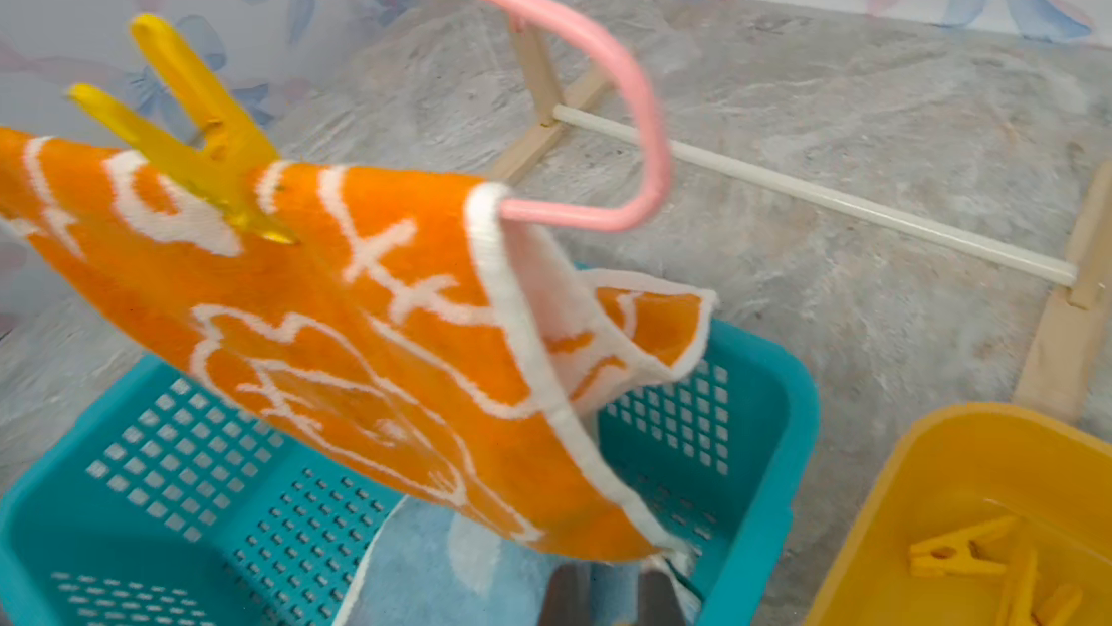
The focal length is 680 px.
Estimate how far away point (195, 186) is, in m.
0.16
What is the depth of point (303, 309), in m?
0.20
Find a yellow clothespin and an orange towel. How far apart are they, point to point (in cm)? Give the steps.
Yellow clothespin: at (213, 170), depth ~ 15.6 cm
Orange towel: at (421, 341), depth ~ 16.2 cm
Difference in the image plane ~ 5.9 cm
Depth difference = 16.2 - 15.6 = 0.6 cm
Distance = sqrt(difference in the image plane**2 + depth difference**2) = sqrt(5.9**2 + 0.6**2) = 5.9 cm
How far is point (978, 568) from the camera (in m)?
0.32
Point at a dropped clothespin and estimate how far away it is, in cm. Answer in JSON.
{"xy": [943, 555], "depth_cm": 33.0}
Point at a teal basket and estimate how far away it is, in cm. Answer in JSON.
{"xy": [174, 547], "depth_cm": 40.0}
